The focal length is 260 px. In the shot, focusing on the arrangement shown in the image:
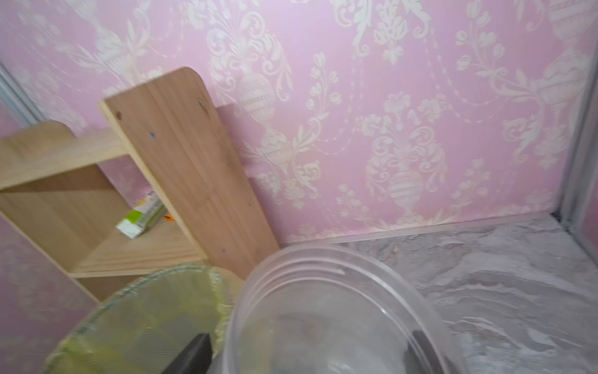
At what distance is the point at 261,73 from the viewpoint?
546 mm

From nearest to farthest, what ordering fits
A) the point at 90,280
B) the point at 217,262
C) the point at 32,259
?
the point at 217,262 < the point at 90,280 < the point at 32,259

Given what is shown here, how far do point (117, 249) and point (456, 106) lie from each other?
0.775 meters

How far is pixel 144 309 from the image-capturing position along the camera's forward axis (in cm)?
37.5

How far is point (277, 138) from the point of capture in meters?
0.614

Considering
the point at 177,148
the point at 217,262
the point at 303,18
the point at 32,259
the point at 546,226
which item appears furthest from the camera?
the point at 32,259

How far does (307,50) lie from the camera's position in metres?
0.510

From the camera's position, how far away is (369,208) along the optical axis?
667mm

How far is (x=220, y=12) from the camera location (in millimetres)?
507

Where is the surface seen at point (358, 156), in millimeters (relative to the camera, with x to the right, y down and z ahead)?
(137, -65, 599)

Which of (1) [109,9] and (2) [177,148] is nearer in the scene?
(2) [177,148]

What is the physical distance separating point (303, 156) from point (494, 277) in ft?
1.488

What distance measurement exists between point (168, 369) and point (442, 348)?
8.2 centimetres

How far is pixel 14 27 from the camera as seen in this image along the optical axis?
1.985ft

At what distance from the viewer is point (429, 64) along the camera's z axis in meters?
0.481

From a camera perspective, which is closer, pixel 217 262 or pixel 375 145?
pixel 217 262

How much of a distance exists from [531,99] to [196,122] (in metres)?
0.608

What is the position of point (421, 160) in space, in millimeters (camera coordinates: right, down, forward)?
(273, -55, 575)

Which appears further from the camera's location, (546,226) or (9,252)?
(9,252)

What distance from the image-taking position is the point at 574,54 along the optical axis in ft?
1.420

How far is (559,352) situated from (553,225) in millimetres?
272

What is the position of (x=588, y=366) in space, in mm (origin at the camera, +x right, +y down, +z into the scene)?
(407, 236, 343)

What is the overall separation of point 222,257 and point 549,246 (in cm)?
63.5
